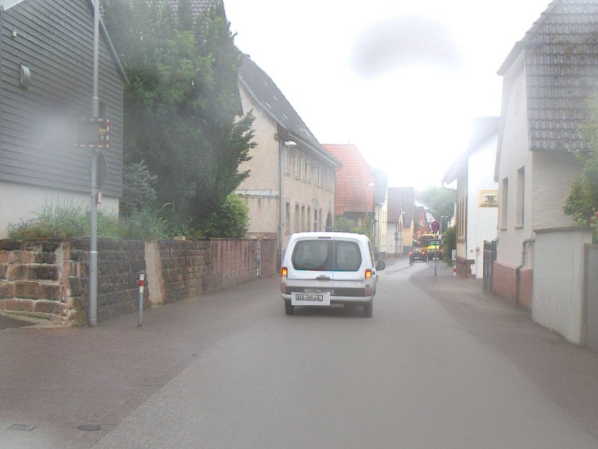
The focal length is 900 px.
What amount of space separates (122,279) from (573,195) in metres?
9.13

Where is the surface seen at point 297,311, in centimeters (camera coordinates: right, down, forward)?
(-3, 147, 1604)

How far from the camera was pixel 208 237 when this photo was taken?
30.7 m

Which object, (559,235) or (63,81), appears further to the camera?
(63,81)

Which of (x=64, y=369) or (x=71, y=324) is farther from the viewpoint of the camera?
(x=71, y=324)

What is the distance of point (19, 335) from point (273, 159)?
32642 mm

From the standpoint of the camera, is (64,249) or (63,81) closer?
(64,249)

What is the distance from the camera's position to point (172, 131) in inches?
960

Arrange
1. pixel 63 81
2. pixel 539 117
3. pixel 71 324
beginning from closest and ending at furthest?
pixel 71 324 → pixel 63 81 → pixel 539 117

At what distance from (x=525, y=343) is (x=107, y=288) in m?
7.56

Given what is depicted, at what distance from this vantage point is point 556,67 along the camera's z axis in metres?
20.8

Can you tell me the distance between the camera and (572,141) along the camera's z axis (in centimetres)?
1909

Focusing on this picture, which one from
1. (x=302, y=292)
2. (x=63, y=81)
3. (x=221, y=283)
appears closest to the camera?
(x=302, y=292)

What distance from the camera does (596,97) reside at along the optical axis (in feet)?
65.8

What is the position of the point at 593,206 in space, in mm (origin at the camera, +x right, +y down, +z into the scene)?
(5665, -319, 17373)

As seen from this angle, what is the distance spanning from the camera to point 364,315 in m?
16.0

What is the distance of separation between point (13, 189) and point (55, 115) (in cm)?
236

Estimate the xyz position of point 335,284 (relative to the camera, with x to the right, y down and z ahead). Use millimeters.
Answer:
(658, 1013, 16011)

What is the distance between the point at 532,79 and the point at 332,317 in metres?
8.09

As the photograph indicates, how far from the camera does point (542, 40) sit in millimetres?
21347

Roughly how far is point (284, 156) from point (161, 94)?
21.9 m

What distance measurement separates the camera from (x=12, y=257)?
15568 millimetres

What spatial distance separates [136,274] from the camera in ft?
61.8
